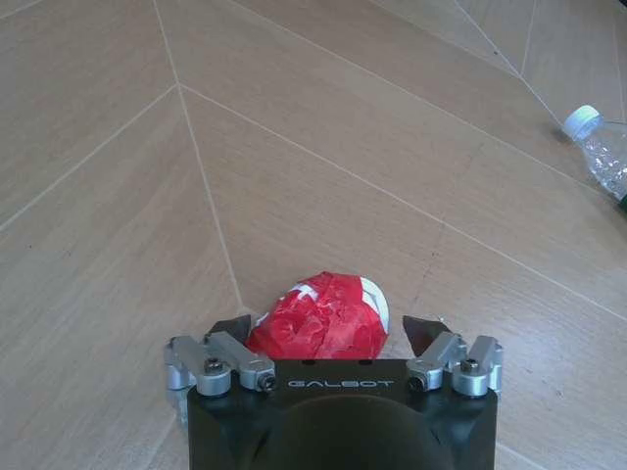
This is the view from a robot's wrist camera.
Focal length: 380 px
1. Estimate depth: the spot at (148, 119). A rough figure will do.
About 286mm
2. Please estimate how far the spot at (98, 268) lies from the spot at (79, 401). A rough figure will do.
About 72mm
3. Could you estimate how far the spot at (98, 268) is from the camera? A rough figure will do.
About 222mm
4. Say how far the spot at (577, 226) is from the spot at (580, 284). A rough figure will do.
About 67mm
